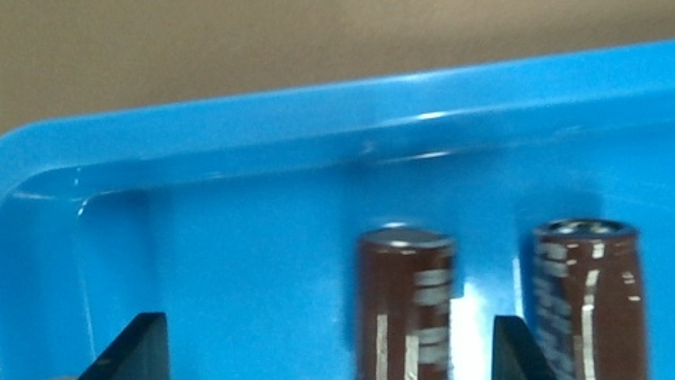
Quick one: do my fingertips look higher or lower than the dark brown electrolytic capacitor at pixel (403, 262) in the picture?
Lower
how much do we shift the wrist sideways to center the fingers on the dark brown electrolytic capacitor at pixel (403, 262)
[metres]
Right: 0.021 metres
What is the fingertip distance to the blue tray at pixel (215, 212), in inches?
2.2 inches
